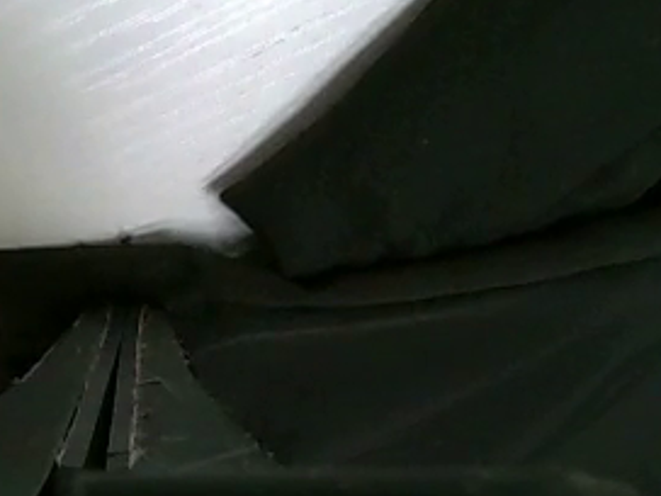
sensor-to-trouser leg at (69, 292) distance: 134 mm.
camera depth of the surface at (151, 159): 124 mm.
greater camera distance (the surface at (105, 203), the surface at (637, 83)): The surface at (637, 83).
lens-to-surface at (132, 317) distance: 132 mm.
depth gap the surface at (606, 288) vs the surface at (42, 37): 77 mm.
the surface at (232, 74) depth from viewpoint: 121 mm.
